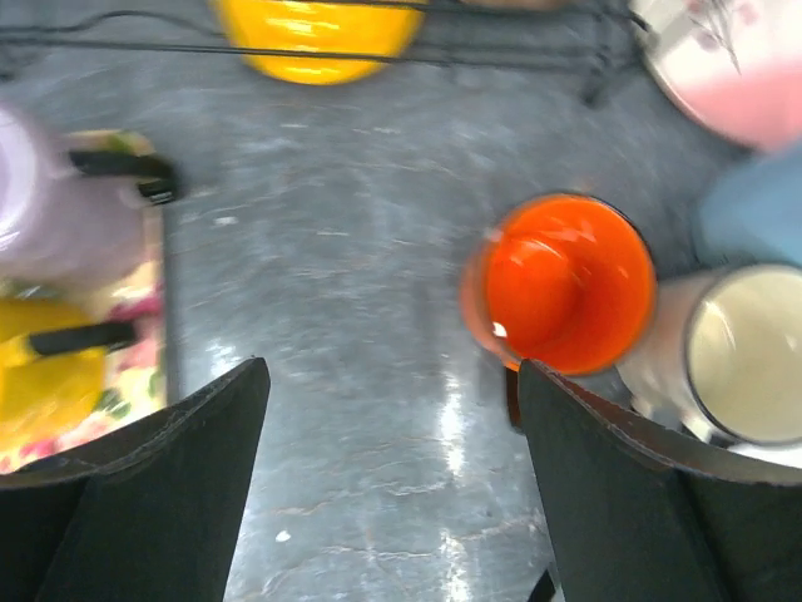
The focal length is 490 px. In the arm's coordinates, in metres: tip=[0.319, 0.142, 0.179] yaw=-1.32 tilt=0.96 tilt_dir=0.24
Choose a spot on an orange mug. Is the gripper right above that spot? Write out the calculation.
Orange mug: at (558, 291)
Where the gripper would land: (392, 357)
Gap right in the picture: about 0.106 m
Gap up in the picture: about 0.041 m
Picture right, in the arm's axes = (cos(yaw), sin(yaw)) = (cos(-1.32), sin(-1.32)) = (0.248, -0.969)
Picture up, in the arm's axes = (-sin(yaw), cos(yaw)) = (0.969, 0.248)
Move = gap right * picture right + gap up * picture up = 0.106 * (0.248, -0.969) + 0.041 * (0.969, 0.248) = (0.066, -0.093) m
New position = tip + move = (0.319, 0.142) + (0.066, -0.093) = (0.385, 0.049) m
Length of the move = sqrt(0.066^2 + (-0.093)^2) = 0.114 m
Lined up (within 0.02 m)? 0.114 >= 0.02, so no
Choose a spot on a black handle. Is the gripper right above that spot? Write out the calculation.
Black handle: at (159, 191)
Where the gripper would land: (392, 357)
Gap right in the picture: about -0.139 m
Gap up in the picture: about 0.102 m
Picture right, in the arm's axes = (cos(yaw), sin(yaw)) = (cos(-1.32), sin(-1.32)) = (0.248, -0.969)
Picture up, in the arm's axes = (-sin(yaw), cos(yaw)) = (0.969, 0.248)
Move = gap right * picture right + gap up * picture up = -0.139 * (0.248, -0.969) + 0.102 * (0.969, 0.248) = (0.064, 0.160) m
New position = tip + move = (0.319, 0.142) + (0.064, 0.160) = (0.383, 0.302) m
Length of the move = sqrt(0.064^2 + 0.160^2) = 0.172 m
Lined up (within 0.02 m)? 0.172 >= 0.02, so no
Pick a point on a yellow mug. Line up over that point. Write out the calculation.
Yellow mug: at (54, 350)
Where the gripper would land: (392, 357)
Gap right in the picture: about -0.164 m
Gap up in the picture: about 0.007 m
Picture right, in the arm's axes = (cos(yaw), sin(yaw)) = (cos(-1.32), sin(-1.32)) = (0.248, -0.969)
Picture up, in the arm's axes = (-sin(yaw), cos(yaw)) = (0.969, 0.248)
Move = gap right * picture right + gap up * picture up = -0.164 * (0.248, -0.969) + 0.007 * (0.969, 0.248) = (-0.034, 0.161) m
New position = tip + move = (0.319, 0.142) + (-0.034, 0.161) = (0.285, 0.303) m
Length of the move = sqrt((-0.034)^2 + 0.161^2) = 0.165 m
Lined up before the move (within 0.02 m)? 0.165 >= 0.02, so no
